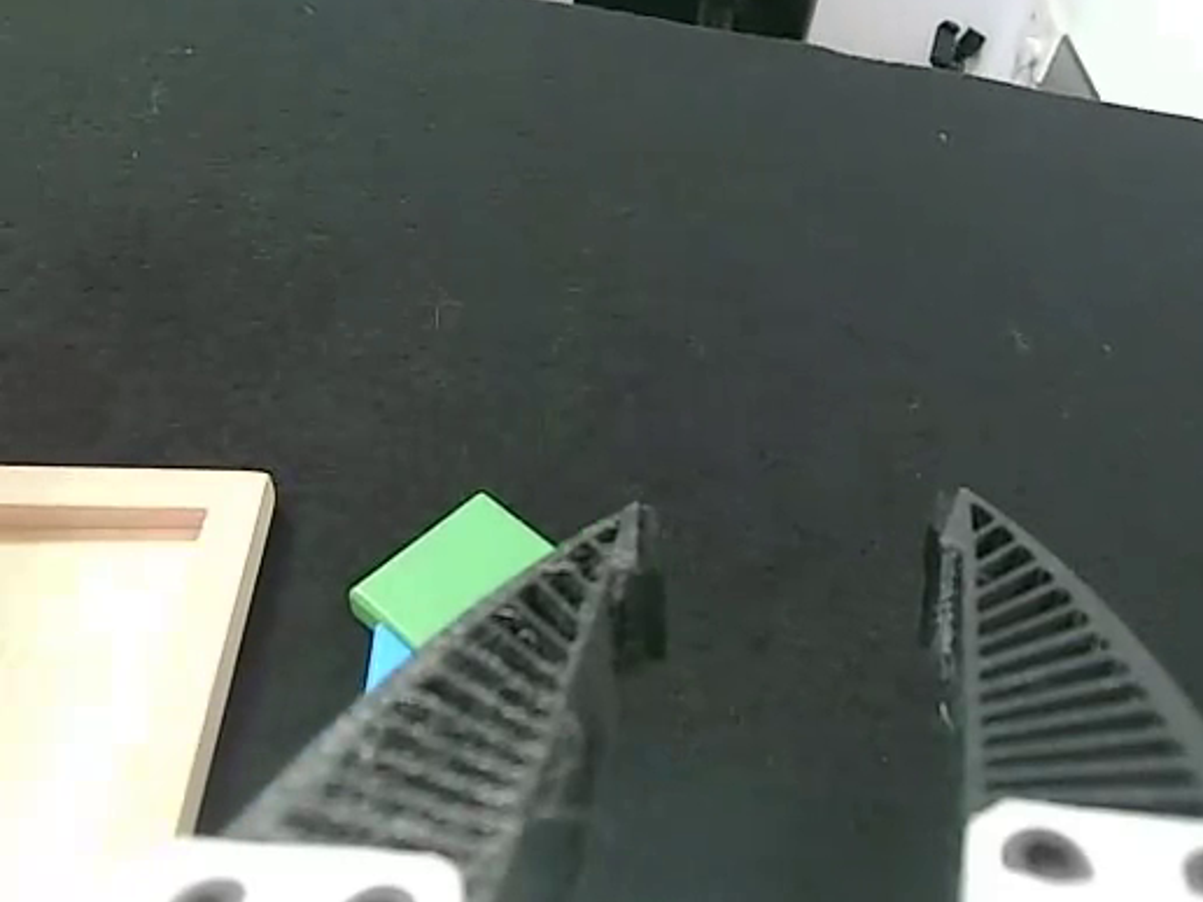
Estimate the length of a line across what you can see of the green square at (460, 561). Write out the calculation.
Physical size ≈ 3.2 cm
Opposite edges: (379, 623), (517, 520)
Apparent size = √((517 - 379)² + (623 - 520)²) = 172 px
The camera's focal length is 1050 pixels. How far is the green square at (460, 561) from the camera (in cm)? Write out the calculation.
Depth = focal length · physical size / apparent size = 1050 · 3.2 / 172 = 19.5 cm
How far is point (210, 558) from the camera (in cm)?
19.7
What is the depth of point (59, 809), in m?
0.17
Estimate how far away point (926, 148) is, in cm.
33.8
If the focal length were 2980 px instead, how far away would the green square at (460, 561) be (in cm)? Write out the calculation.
Depth = focal length · physical size / apparent size = 2980 · 3.2 / 172 = 55.4 cm
